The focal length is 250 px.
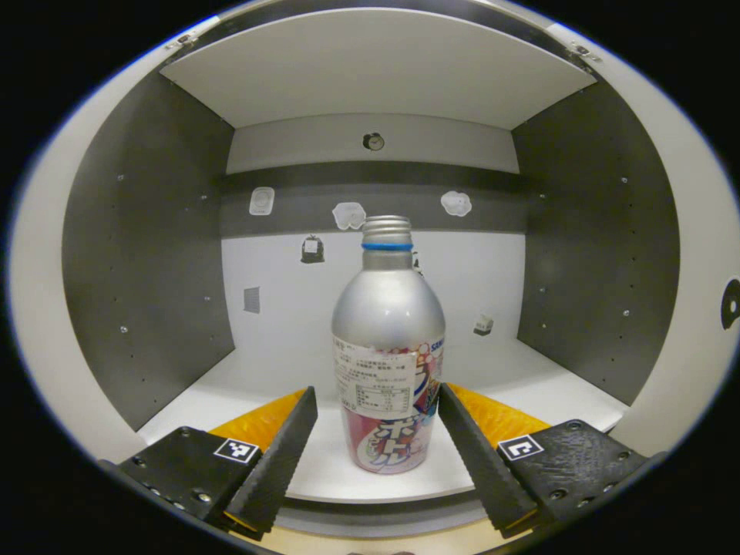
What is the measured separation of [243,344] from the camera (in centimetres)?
34.7

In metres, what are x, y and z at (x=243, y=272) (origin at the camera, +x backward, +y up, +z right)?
(-0.332, 0.009, -0.189)

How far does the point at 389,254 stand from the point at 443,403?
10.8 cm

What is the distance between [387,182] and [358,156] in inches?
2.45

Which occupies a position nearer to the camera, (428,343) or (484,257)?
(428,343)

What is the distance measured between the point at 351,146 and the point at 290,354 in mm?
370

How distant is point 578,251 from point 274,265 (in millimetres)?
407

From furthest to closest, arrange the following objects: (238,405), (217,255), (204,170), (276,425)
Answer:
(217,255) > (204,170) > (238,405) > (276,425)

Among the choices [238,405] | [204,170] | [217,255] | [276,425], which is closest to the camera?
[276,425]

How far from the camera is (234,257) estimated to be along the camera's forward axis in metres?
0.329

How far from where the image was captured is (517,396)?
7.98 inches

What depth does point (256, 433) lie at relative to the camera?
85mm

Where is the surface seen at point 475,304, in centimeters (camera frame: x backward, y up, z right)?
(-35.1, -4.6, 16.2)

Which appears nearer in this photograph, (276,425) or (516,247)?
(276,425)

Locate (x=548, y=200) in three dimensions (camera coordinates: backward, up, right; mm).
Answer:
(-269, 127, 253)

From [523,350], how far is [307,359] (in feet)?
1.090

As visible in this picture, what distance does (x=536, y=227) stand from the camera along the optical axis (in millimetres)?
309

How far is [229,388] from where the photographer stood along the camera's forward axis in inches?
9.24

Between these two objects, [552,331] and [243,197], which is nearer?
[552,331]

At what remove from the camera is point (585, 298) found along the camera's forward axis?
8.21 inches

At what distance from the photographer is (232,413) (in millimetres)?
188

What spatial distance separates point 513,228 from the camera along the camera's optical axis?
13.34 inches

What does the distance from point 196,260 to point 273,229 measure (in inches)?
4.72
